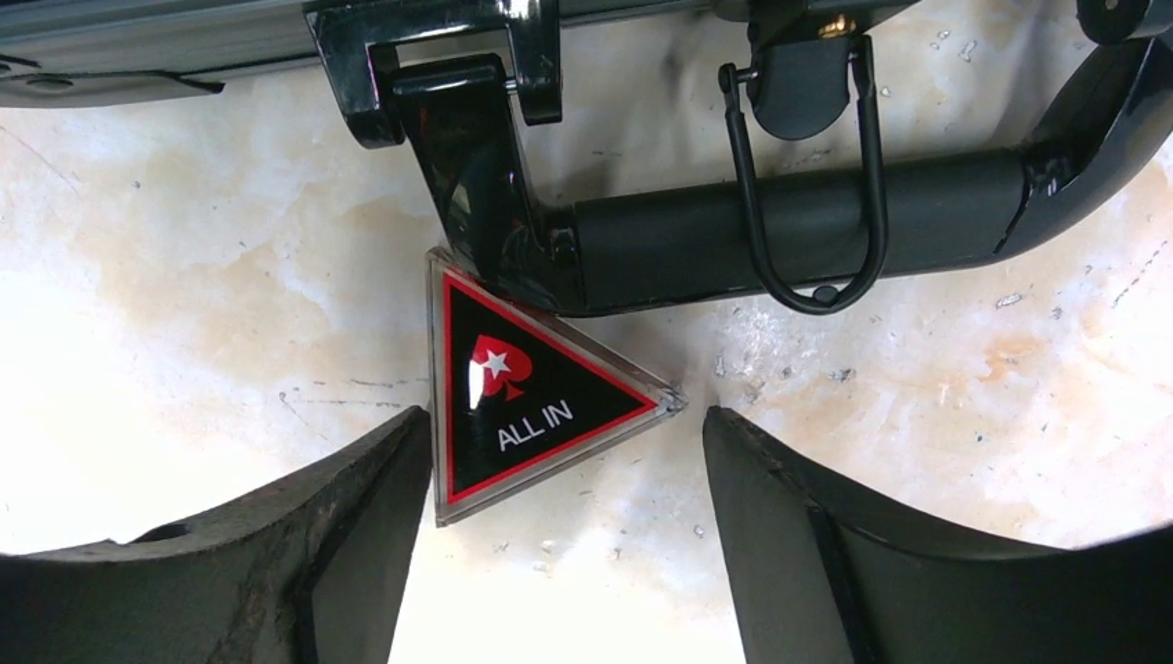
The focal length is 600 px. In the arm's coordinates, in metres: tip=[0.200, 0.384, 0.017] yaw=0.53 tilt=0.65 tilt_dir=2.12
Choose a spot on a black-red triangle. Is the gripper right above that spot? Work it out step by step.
Black-red triangle: at (567, 386)
Spot straight below the gripper: (571, 418)
Gap right in the image ≈ 0.000 m
Gap up in the image ≈ 0.012 m
Image right, in the arm's axes = (cos(yaw), sin(yaw)) = (cos(0.53), sin(0.53)) = (0.863, 0.506)
Image up, in the arm's axes = (-sin(yaw), cos(yaw)) = (-0.506, 0.863)
Move = gap right × image right + gap up × image up = 0.000 × (0.863, 0.506) + 0.012 × (-0.506, 0.863) = (-0.006, 0.010) m
New position = tip + move = (0.200, 0.384) + (-0.006, 0.010) = (0.194, 0.394) m
Length of the move = √((-0.006)² + 0.010²) = 0.012 m
Lined up (within 0.02 m)? 0.012 < 0.02, so yes
